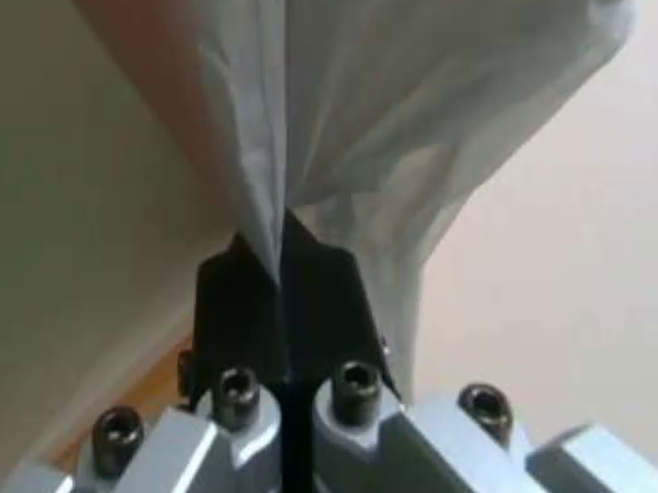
pixel (446, 298) ↔ pixel (607, 370) distance (inches):
5.8
pixel (617, 273) depth value (inches):
25.0
measured depth of pixel (446, 298) (inches):
25.6
distance from camera to pixel (601, 317) (inches):
24.7
viewer distance to pixel (636, 361) (inches):
24.2
estimated depth of pixel (657, 256) (inches):
24.9
